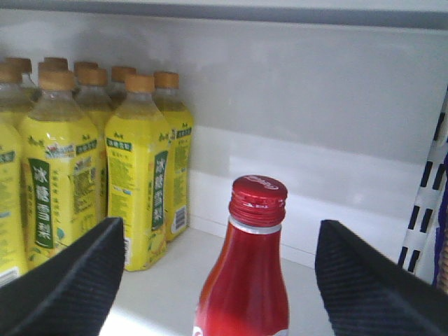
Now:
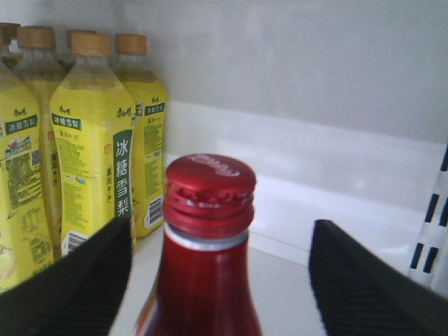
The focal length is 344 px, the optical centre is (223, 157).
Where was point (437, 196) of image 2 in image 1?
[418, 207]
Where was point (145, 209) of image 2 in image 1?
[173, 217]
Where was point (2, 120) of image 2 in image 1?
[74, 144]
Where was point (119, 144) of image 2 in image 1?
[158, 162]
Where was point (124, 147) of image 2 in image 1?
[162, 165]
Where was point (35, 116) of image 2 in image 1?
[95, 140]
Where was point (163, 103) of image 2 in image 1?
[190, 128]
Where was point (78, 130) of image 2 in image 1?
[128, 151]
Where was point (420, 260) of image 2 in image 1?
[405, 261]
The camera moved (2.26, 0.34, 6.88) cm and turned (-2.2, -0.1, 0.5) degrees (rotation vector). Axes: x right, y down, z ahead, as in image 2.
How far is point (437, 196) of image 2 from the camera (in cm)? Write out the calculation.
Match in image 1: (418, 207)
Lens distortion: small
Without the rotation = (418, 207) rotated by (2.2, 0.1, -0.5) degrees = (418, 192)
Shift in x = 418 - 437 = -19 px
Pixels from centre = 418 - 223 = 195 px
Depth = (focal length × move right - pixels from centre × move ahead) / shift = (344 × 2.26 - 195 × 6.88) / (-19) = (777.44 - 1341.6) / (-19) = -564.16 / (-19) = 29.7 cm
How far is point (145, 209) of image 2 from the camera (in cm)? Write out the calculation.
Match in image 1: (173, 217)
Lens distortion: small
Without the rotation = (173, 217) rotated by (2.2, 0.1, -0.5) degrees = (174, 204)
Shift in x = 174 - 145 = 29 px
Pixels from centre = 174 - 223 = -49 px
Depth = (focal length × move right - pixels from centre × move ahead) / shift = (344 × 2.26 - (-49) × 6.88) / 29 = (777.44 - (-337.12)) / 29 = 1114.56 / 29 = 38.4 cm
